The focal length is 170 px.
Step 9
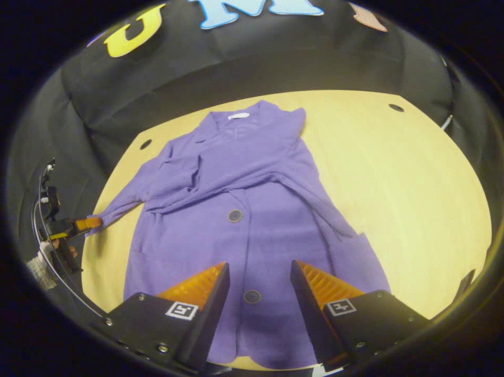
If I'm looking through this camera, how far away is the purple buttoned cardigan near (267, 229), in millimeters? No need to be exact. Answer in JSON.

{"answer_mm": 203}

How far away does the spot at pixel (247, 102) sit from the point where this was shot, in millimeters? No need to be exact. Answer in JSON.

{"answer_mm": 484}

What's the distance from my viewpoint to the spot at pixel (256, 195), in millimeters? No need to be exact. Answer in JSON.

{"answer_mm": 237}

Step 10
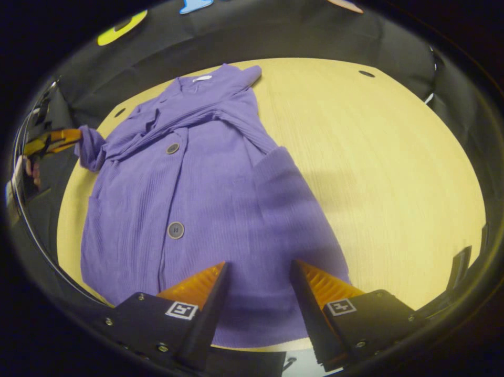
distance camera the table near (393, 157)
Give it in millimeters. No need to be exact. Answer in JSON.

{"answer_mm": 163}

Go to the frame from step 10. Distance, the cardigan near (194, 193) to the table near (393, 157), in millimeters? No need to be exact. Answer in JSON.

{"answer_mm": 259}

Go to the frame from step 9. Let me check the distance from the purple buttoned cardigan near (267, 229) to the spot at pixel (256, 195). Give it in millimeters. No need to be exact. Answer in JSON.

{"answer_mm": 60}

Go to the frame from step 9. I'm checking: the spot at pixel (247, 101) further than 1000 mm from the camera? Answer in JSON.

{"answer": false}

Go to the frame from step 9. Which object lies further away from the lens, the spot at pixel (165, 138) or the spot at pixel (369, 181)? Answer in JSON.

{"answer": "spot at pixel (165, 138)"}

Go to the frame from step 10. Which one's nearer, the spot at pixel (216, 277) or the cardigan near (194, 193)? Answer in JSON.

{"answer": "spot at pixel (216, 277)"}

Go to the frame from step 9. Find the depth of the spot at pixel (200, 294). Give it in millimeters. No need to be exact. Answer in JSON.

{"answer_mm": 84}

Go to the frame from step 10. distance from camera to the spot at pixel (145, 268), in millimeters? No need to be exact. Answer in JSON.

{"answer_mm": 138}

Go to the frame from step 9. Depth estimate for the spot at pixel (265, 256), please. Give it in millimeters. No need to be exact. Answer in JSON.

{"answer_mm": 184}

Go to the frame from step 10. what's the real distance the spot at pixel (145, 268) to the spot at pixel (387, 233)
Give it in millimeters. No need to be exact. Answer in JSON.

{"answer_mm": 260}

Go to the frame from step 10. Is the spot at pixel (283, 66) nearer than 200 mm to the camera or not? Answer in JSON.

{"answer": false}

